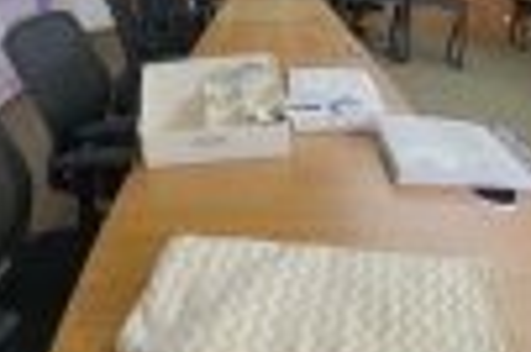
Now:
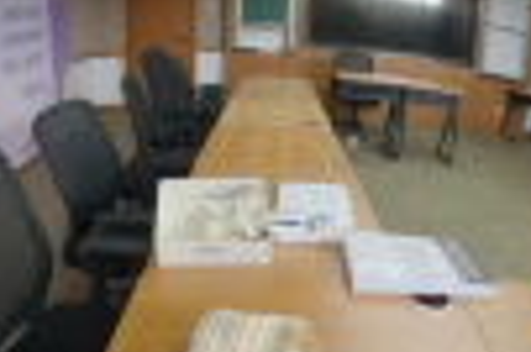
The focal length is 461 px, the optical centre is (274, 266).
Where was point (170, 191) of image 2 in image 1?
[157, 77]
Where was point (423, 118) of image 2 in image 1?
[429, 22]
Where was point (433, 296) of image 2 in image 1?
[497, 190]
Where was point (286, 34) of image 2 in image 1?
out of view
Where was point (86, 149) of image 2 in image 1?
[67, 61]
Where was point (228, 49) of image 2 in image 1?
out of view
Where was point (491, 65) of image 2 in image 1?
out of view
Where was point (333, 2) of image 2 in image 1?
out of view
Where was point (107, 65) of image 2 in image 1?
out of view
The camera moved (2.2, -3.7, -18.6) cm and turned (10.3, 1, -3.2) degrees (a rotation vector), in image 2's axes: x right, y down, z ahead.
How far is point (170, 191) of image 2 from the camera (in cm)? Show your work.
In image 1: (157, 77)
Lens distortion: too large to triangulate
Depth by eye ≈ 91.7 cm
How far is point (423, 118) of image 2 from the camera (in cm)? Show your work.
In image 1: (429, 22)
Lens distortion: too large to triangulate
Depth by eye ≈ 561.1 cm
